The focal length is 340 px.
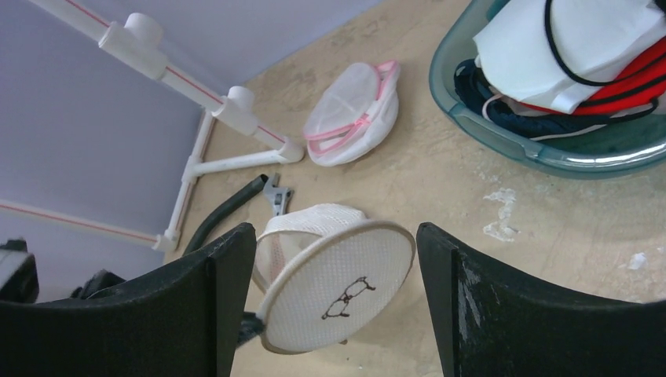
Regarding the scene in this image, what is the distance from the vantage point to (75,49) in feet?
2.55

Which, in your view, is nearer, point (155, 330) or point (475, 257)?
point (155, 330)

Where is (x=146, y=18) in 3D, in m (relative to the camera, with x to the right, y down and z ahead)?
(-0.226, -0.206, 0.395)

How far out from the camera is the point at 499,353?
7.5cm

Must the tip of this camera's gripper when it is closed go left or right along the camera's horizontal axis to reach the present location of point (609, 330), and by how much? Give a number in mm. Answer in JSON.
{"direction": "right", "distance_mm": 40}

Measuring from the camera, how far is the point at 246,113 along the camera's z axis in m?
0.50

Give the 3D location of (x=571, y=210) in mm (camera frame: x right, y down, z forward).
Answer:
(223, 15, 325)

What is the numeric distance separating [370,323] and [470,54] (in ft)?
1.09

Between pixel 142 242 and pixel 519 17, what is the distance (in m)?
0.77

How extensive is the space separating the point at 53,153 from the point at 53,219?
16.9 cm

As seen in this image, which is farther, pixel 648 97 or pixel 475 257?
pixel 648 97

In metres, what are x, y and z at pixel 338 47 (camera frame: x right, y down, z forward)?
(-0.003, -0.283, 0.655)

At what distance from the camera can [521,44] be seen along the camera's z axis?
31.4 cm

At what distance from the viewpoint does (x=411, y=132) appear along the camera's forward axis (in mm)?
474

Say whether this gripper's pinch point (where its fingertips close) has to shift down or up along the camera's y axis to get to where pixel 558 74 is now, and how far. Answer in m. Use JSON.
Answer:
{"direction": "up", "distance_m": 0.117}

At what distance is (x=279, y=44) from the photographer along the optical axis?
0.78 m

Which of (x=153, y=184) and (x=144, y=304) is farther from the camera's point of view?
(x=153, y=184)

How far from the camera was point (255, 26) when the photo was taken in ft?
2.41

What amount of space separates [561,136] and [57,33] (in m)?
1.00

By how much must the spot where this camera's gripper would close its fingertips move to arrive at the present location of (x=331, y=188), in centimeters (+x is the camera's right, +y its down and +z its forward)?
(-1.2, -2.4, 38.6)

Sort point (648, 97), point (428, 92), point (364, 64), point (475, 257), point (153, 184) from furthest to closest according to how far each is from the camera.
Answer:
point (153, 184) > point (364, 64) > point (428, 92) > point (648, 97) > point (475, 257)

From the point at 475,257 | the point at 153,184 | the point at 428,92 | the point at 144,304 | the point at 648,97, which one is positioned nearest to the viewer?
the point at 144,304

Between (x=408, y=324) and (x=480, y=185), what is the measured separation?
17.8 centimetres

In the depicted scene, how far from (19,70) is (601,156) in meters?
0.98

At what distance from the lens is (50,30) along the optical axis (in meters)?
0.75

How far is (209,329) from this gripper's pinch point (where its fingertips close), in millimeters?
67

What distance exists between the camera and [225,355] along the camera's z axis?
11.2 centimetres
